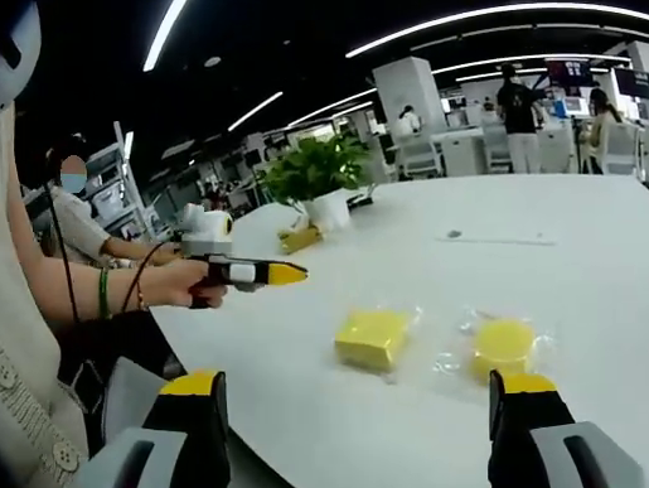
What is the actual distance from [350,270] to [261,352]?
28.0 cm

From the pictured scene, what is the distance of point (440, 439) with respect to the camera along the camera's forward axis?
199mm

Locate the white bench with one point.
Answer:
(608,262)

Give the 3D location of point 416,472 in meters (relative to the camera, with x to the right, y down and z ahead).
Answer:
(0.081, 0.222, 0.176)

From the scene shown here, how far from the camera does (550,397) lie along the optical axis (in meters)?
0.051

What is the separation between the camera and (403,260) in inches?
22.44

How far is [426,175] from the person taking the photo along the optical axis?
3.178 m

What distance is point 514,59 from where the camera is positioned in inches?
151.35

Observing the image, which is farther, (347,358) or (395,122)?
(395,122)

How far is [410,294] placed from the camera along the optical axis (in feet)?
1.478

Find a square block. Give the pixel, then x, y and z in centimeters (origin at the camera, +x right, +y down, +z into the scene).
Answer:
[372, 337], at (6.2, 12.3, 33.2)

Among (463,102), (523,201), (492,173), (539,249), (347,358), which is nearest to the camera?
(347,358)

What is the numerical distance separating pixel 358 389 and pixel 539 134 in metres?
3.084

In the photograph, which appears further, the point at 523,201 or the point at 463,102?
the point at 463,102

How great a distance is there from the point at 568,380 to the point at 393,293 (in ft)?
1.109

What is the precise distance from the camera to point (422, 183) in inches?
44.61

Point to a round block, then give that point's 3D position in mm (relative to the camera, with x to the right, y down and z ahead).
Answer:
(504, 342), at (201, 111, 235)

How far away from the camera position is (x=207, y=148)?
5.538 metres

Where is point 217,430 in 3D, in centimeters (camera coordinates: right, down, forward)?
(-4.0, 6.4, 7.1)

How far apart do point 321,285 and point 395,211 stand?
445mm
